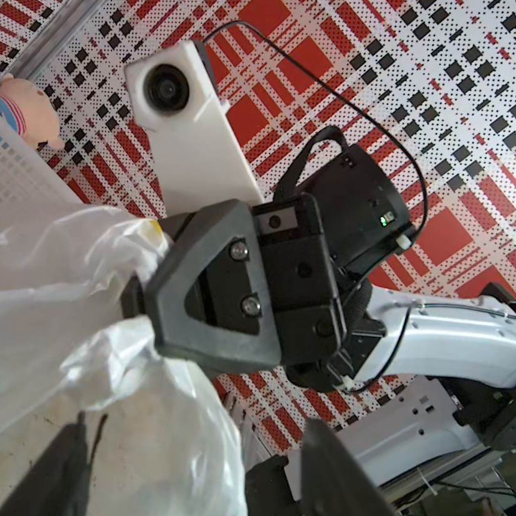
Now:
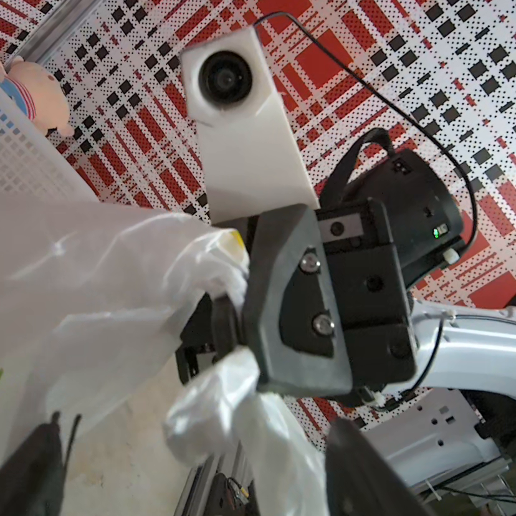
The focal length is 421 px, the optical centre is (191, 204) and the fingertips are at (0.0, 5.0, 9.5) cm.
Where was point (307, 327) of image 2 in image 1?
[237, 308]
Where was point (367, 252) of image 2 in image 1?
[297, 241]
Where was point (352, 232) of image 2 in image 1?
[288, 224]
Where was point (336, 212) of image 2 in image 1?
[275, 206]
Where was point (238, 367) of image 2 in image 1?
[131, 330]
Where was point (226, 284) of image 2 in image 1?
[137, 264]
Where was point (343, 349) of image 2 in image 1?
[272, 328]
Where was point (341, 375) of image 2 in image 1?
[266, 350]
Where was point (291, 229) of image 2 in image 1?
[217, 220]
